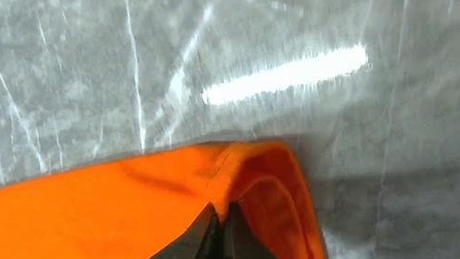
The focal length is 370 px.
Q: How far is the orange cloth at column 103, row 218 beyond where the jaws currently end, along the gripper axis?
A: 3.6 cm.
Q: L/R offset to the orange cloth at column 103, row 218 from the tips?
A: Left by 7.6 cm.
